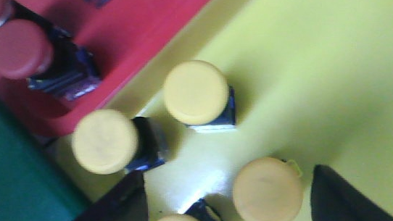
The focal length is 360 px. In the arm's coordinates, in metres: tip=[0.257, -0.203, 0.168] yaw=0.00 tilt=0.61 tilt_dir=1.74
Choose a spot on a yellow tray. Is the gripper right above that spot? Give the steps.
Yellow tray: pixel (360, 63)
Going straight down, the gripper lands at: (250, 192)
Error right in the image ≈ 0.079 m
Error up in the image ≈ 0.093 m
Image right, in the arm's axes = (cos(yaw), sin(yaw)) = (cos(0.00), sin(0.00)) = (1.000, 0.000)
Image up, in the arm's axes = (-sin(yaw), cos(yaw)) = (0.000, 1.000)
Move = error right × image right + error up × image up = 0.079 × (1.000, 0.000) + 0.093 × (0.000, 1.000) = (0.079, 0.093) m
New position = tip + move = (0.257, -0.203) + (0.079, 0.093) = (0.336, -0.110) m
Distance to move = √(0.079² + 0.093²) = 0.122 m
Lined up (within 0.02 m)? 0.122 ≥ 0.02, so no
